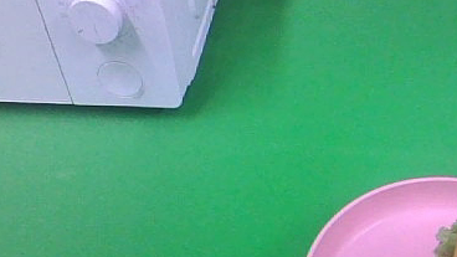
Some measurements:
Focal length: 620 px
The round button @ [119, 77] width? Round it.
Around 4 centimeters
i need the depth for the round button @ [119, 77]
Round it.
Around 51 centimeters
